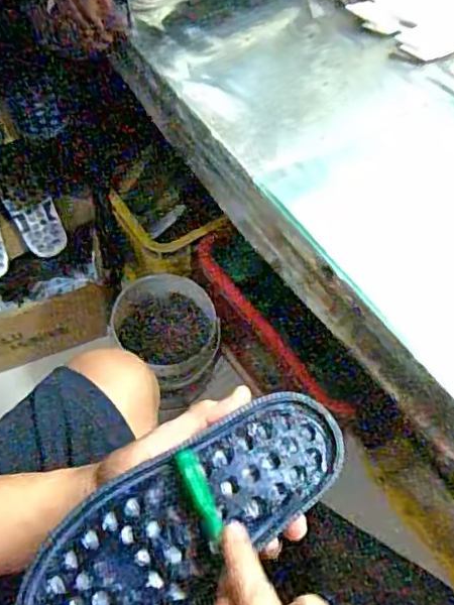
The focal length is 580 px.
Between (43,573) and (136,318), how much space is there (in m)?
0.671

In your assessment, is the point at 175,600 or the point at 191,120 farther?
the point at 191,120

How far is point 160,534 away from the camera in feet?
1.247

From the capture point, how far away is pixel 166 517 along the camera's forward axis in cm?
38.4

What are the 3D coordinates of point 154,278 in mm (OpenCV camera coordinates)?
(-126, -41, 1003)

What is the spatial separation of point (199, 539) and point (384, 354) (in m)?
0.212

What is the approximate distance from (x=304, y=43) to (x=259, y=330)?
0.470 m

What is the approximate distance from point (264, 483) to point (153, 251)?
2.115 ft

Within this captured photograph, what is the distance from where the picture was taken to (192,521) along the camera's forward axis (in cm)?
38.5

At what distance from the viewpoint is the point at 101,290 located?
1030 millimetres

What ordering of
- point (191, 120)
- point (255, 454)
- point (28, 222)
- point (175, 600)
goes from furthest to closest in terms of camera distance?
point (28, 222) → point (191, 120) → point (255, 454) → point (175, 600)

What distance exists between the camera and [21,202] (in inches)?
38.79

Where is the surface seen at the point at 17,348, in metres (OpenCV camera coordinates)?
(-0.388, 0.085, 1.044)

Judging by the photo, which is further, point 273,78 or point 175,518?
point 273,78

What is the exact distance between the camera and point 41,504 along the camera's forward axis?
0.414 m

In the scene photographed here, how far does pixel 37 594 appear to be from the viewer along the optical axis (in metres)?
0.351

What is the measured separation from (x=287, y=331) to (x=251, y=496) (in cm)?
58.1

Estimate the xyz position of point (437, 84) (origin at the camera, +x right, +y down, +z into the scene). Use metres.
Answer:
(0.209, -0.220, 0.619)

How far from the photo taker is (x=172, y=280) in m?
1.002

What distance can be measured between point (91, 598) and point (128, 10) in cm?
57.9

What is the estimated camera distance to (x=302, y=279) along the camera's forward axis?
0.559 meters

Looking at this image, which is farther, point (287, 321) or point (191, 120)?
point (287, 321)

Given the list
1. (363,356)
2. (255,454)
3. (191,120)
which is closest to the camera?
(255,454)
